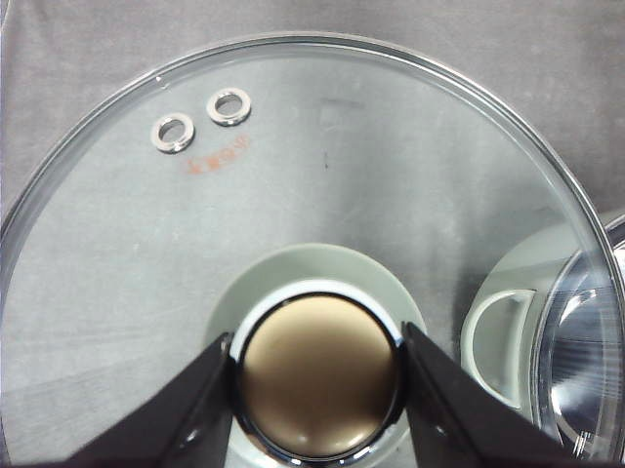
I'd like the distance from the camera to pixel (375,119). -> 0.437 meters.
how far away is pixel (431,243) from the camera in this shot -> 0.423 meters.
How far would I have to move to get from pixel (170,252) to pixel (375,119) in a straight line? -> 0.238 meters.
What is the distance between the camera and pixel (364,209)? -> 0.432 meters.
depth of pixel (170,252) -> 0.427 meters.
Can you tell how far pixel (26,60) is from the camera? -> 0.438 meters.
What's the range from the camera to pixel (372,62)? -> 0.167 meters.
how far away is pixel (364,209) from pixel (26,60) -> 0.364 meters.
